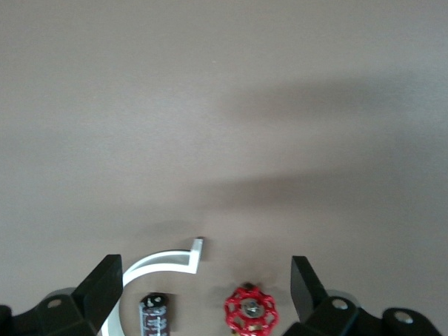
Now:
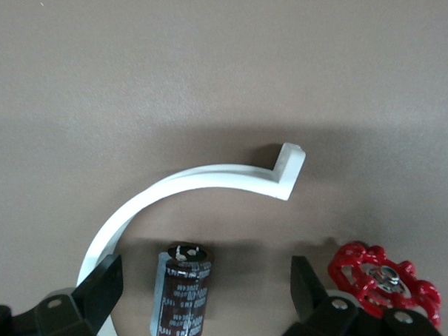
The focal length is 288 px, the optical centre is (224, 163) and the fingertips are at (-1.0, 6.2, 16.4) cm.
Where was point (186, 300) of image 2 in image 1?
[154, 326]
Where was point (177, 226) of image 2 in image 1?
[150, 285]
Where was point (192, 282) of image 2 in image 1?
[155, 317]
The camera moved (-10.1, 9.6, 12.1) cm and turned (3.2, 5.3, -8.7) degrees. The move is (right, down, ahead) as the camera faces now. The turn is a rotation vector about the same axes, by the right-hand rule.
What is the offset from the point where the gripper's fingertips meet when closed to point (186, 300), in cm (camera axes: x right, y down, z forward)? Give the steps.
Match in image 1: (154, 326)
Lens distortion: small
Without the rotation = (154, 326) rotated by (-3.2, -5.3, 8.7) degrees = (95, 338)
Disparity in x = 95 − 186 = -91 px
Pixels from centre = 95 − 224 = -129 px
Depth = (focal length × move right − pixels from centre × move ahead) / disparity = (288 × (-10.1) − (-129) × 12.1) / (-91) = (-2908.8 − (-1560.9)) / (-91) = -1347.9 / (-91) = 14.8 cm
Right of the camera = (x − centre x) × depth / focal length = (186 − 224) × 14.8 / 288 = -2.0 cm
Down from the camera = (y − centre y) × depth / focal length = (300 − 163) × 14.8 / 288 = 7.0 cm
Offset = (right, down, depth) − fingertips = (-2.0, 7.0, 14.8) − (-1.0, 6.2, 16.4) = (-1.0, 0.8, -1.6) cm
Would the fingertips close on that exact spot? yes
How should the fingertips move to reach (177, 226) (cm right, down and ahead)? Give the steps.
Match in image 1: (150, 285)
Lens distortion: small
Without the rotation = (150, 285) rotated by (-3.2, -5.3, 8.7) degrees = (98, 293)
Disparity in x = 98 − 177 = -79 px
Pixels from centre = 98 − 224 = -126 px
Depth = (focal length × move right − pixels from centre × move ahead) / disparity = (288 × (-10.1) − (-126) × 12.1) / (-79) = (-2908.8 − (-1524.6)) / (-79) = -1384.2 / (-79) = 17.5 cm
Right of the camera = (x − centre x) × depth / focal length = (177 − 224) × 17.5 / 288 = -2.9 cm
Down from the camera = (y − centre y) × depth / focal length = (226 − 163) × 17.5 / 288 = 3.8 cm
Offset = (right, down, depth) − fingertips = (-2.9, 3.8, 17.5) − (-1.0, 6.2, 16.4) = (-1.9, -2.4, 1.1) cm
Would the fingertips close on that exact spot? no
